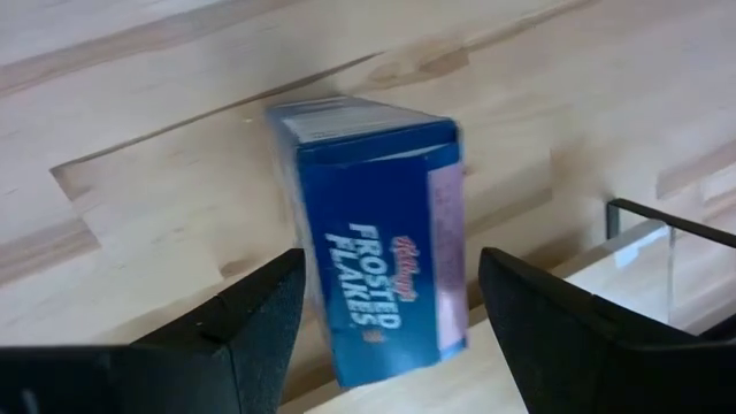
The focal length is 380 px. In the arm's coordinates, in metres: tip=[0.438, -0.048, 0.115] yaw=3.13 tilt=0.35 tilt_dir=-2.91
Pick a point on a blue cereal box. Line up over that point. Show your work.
Blue cereal box: at (372, 162)
Going straight down, the gripper lands at: (401, 268)
Gap right in the picture ≈ -0.014 m
Gap up in the picture ≈ 0.034 m
Picture right, in the arm's axes = (cos(yaw), sin(yaw)) = (cos(3.13), sin(3.13)) = (-1.000, 0.012)
Picture up, in the arm's axes = (-sin(yaw), cos(yaw)) = (-0.012, -1.000)
Move = gap right × picture right + gap up × picture up = -0.014 × (-1.000, 0.012) + 0.034 × (-0.012, -1.000) = (0.014, -0.034) m
New position = tip + move = (0.438, -0.048) + (0.014, -0.034) = (0.452, -0.082) m
Length of the move = √(0.014² + (-0.034)²) = 0.037 m
Already lined up (within 0.02 m)? 0.037 ≥ 0.02, so no
